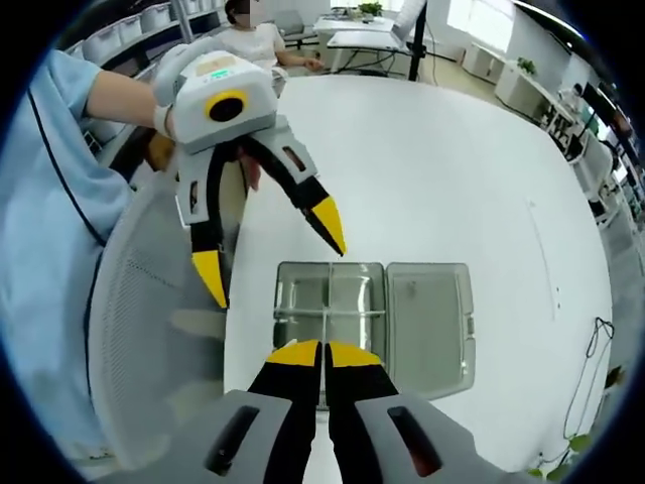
Of the two, the surface at 197,132 and the box at 428,314, the one nearest the camera is the surface at 197,132.
The distance between the lens and the surface at 353,334 is 236 mm.
A string stretched from the surface at 264,237 to the box at 428,314 would measure 239 mm.
From the viewpoint of this photo, the surface at 444,397 is 190 mm away.
The surface at 432,256 sits 269 mm from the camera.
The estimated distance from the surface at 197,132 to the surface at 353,334 is 251 mm.
The scene depth at the surface at 172,393 is 191 mm.
The distance of the surface at 171,374 from the surface at 432,256 is about 412 mm.
